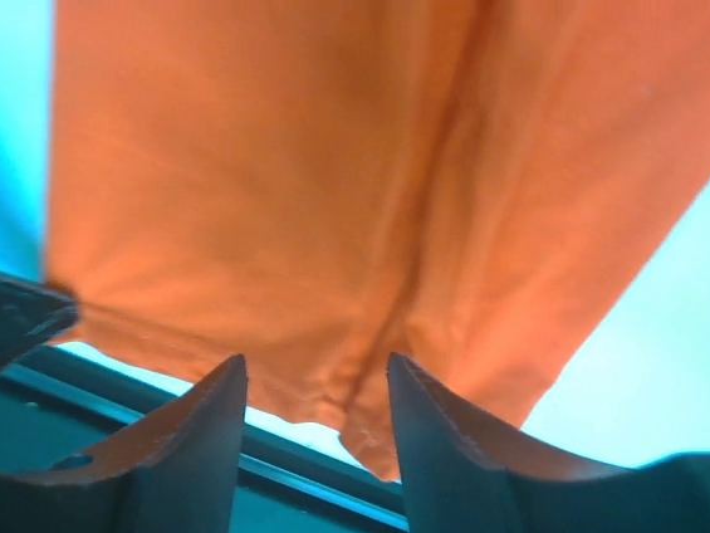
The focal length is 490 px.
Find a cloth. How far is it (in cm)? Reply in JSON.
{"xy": [314, 189], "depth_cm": 17.0}
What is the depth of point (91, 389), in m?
0.215
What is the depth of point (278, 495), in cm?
23.8
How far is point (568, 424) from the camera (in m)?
0.210
